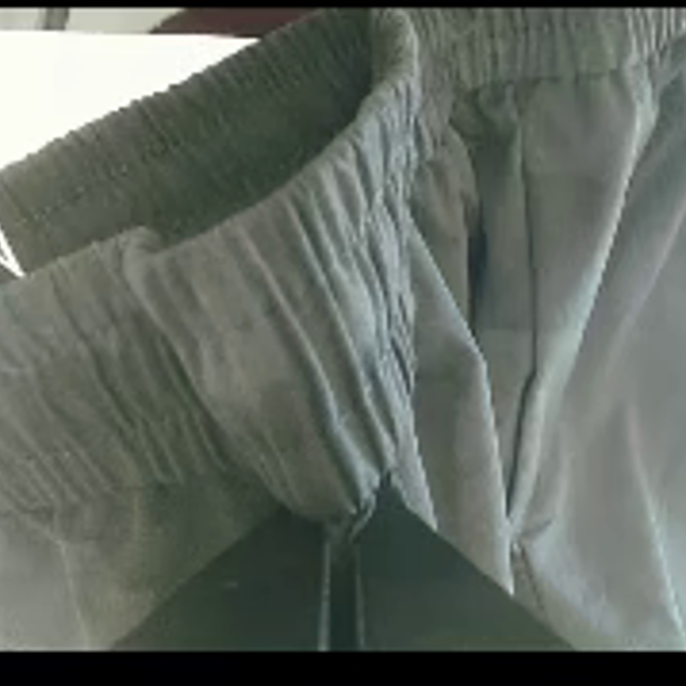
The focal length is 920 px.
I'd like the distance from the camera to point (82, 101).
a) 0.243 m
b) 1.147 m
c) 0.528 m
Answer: a
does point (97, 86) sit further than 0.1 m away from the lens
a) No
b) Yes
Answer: b
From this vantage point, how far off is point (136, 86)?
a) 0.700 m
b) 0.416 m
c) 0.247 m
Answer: c
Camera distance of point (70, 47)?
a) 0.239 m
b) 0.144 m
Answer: a
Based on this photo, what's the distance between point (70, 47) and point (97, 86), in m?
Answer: 0.011 m
